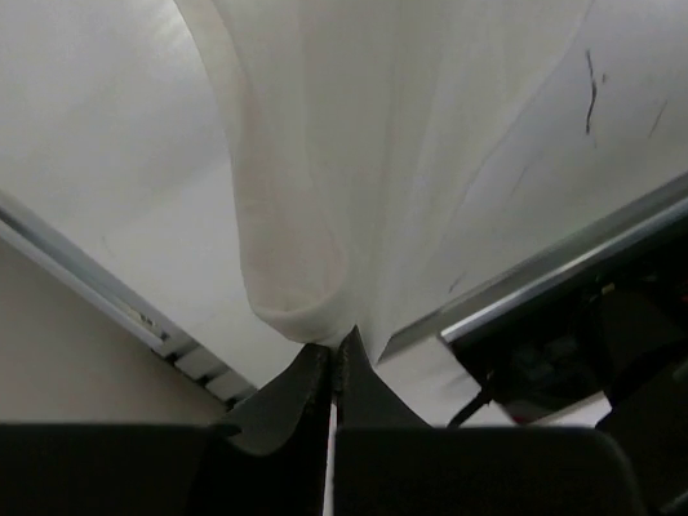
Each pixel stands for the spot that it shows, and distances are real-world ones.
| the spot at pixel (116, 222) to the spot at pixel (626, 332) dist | 28 centimeters. |
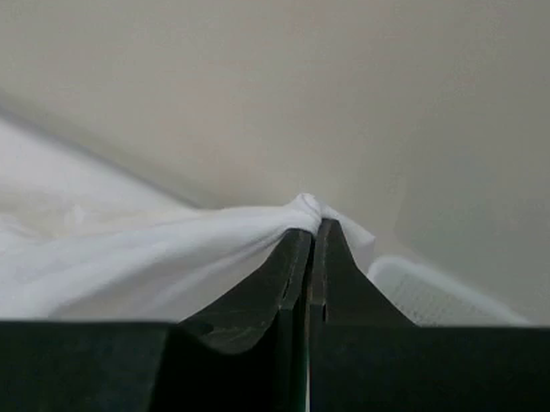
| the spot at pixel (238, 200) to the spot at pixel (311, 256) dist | 69 centimeters. |
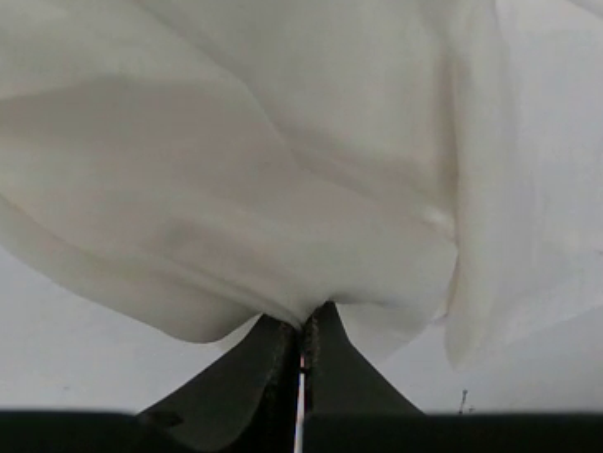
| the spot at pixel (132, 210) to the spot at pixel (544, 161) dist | 13 centimeters. |
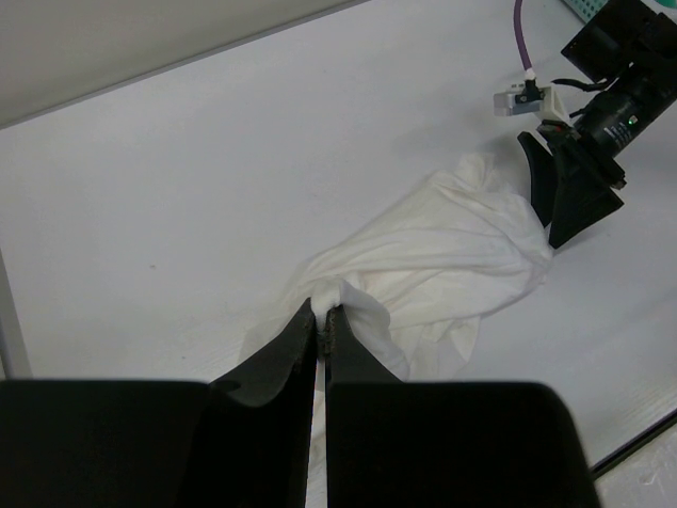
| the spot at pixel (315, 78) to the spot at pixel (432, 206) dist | 27 centimeters. |
